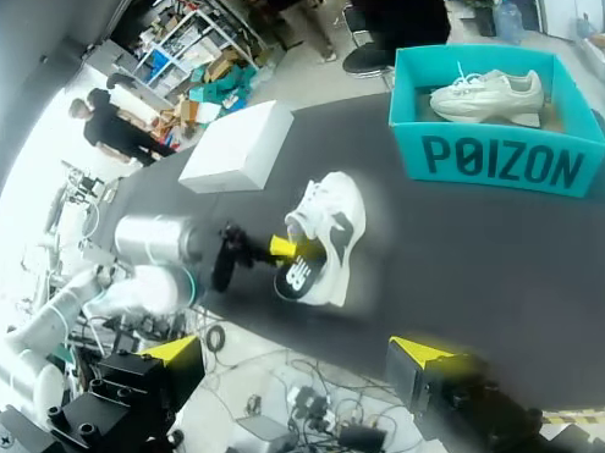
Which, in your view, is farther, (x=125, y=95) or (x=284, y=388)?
(x=125, y=95)

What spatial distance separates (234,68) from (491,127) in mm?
3497

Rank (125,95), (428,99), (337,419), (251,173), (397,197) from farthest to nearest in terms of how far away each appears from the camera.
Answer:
(125,95)
(337,419)
(251,173)
(428,99)
(397,197)

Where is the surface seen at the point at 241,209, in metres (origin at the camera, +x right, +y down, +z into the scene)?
(-0.181, -0.052, 0.754)

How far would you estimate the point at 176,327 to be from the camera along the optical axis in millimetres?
1816

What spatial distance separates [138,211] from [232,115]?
3.006 feet

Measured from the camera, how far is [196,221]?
1.474ft

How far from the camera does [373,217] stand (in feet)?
1.69

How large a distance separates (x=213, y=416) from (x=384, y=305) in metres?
1.64

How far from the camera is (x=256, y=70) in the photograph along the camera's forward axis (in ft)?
10.19

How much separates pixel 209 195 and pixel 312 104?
1.67m

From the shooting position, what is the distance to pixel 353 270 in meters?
0.49

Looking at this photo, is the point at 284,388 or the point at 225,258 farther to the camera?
the point at 284,388

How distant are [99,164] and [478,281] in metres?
5.16

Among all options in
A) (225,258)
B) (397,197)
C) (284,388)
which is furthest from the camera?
(284,388)

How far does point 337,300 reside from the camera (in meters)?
0.46

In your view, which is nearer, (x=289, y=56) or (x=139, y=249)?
(x=139, y=249)

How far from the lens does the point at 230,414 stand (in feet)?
4.19

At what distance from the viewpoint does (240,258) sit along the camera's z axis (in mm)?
430

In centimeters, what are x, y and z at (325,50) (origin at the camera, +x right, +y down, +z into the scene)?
(26.2, -197.8, 239.6)

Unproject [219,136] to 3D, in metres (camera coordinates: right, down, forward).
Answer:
(-0.291, -0.325, 0.845)

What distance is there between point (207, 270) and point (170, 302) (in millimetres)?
122

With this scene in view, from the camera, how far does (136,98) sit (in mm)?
3798
